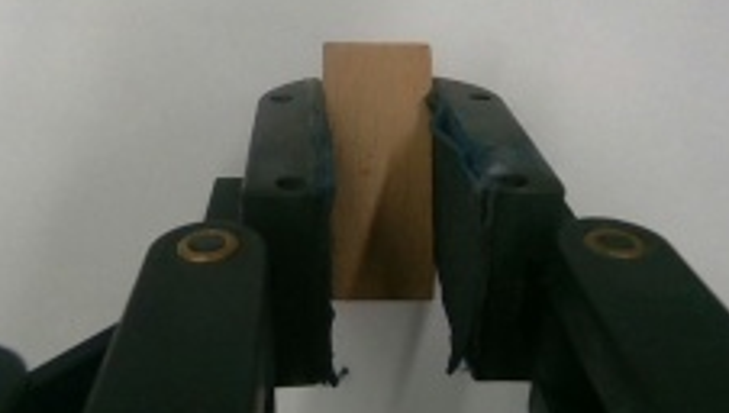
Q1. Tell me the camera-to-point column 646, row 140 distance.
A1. Depth: 11.8 centimetres.

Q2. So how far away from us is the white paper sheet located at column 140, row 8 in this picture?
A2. 12.0 centimetres, roughly.

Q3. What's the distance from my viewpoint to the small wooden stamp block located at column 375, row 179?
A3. 10.1 centimetres.

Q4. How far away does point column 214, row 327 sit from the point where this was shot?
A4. 6.4 centimetres.

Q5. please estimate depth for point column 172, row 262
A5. It's about 7.3 centimetres away.

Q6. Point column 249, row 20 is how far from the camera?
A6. Its depth is about 12.0 centimetres.

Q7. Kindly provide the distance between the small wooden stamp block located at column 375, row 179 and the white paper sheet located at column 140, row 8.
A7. Just about 5.5 centimetres.

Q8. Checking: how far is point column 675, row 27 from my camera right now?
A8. That's 11.9 centimetres.

